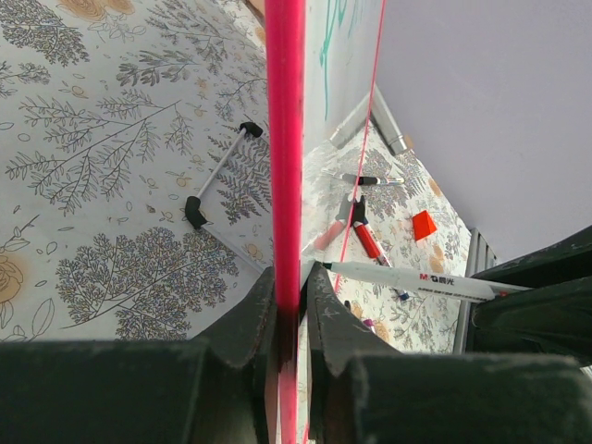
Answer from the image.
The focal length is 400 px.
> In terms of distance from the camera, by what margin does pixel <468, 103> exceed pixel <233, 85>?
About 29.2 centimeters.
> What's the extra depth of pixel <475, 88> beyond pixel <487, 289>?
About 53.6 centimeters.
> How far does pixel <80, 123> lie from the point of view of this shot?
About 27.4 centimeters.
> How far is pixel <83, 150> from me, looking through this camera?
About 26.6 centimeters.
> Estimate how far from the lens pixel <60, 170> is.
About 24.8 centimeters.
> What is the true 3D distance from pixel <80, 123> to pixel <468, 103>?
About 66.2 centimeters.
